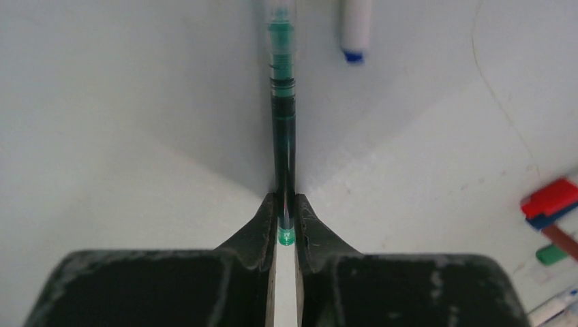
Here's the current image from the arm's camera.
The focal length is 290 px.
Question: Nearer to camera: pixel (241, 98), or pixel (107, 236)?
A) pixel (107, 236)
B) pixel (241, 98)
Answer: B

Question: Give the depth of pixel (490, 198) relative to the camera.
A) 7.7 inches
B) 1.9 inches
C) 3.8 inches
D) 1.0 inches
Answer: A

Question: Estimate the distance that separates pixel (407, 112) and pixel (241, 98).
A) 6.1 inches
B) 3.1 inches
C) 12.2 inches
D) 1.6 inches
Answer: B

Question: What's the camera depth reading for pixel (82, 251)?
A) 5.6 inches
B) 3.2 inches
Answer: A

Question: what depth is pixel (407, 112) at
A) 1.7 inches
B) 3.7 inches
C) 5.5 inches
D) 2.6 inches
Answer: C

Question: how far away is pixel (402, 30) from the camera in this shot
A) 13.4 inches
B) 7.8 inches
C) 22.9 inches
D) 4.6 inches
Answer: D

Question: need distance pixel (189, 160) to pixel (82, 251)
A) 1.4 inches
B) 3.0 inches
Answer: B

